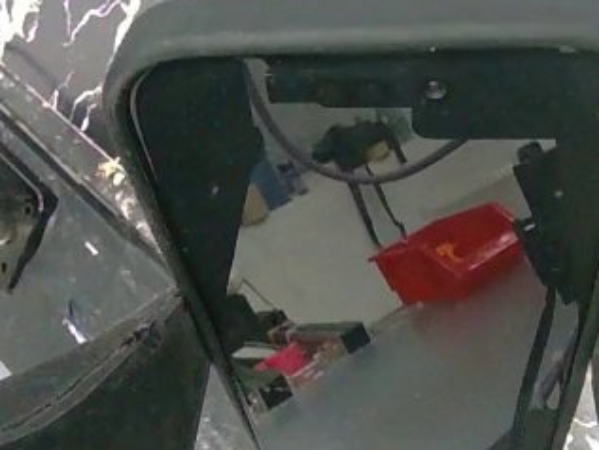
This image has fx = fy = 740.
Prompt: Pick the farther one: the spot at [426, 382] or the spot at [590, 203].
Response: The spot at [426, 382] is further away.

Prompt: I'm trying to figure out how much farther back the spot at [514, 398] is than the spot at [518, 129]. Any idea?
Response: The spot at [514, 398] sits 1.9 inches further back.

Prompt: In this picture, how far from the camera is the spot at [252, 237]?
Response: I'd say 4.6 inches.

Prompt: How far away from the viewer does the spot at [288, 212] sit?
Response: Maybe 4.4 inches.

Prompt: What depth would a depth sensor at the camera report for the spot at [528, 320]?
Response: Depth: 4.8 inches.

